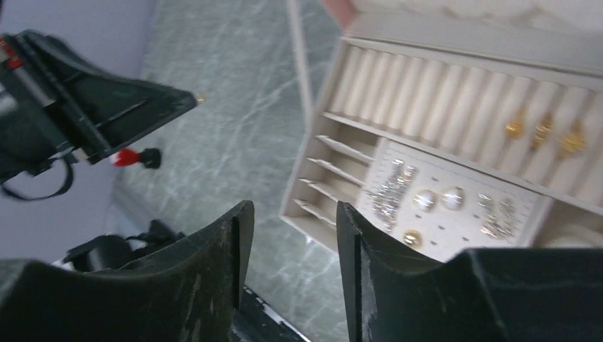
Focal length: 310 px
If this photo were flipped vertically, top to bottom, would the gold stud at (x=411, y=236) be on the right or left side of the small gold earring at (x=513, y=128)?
Left.

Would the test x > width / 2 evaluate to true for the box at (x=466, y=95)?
Yes.

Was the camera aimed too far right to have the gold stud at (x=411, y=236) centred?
No.

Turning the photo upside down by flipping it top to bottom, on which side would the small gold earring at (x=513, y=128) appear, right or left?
Right.

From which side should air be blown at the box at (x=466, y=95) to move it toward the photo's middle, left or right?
Right.

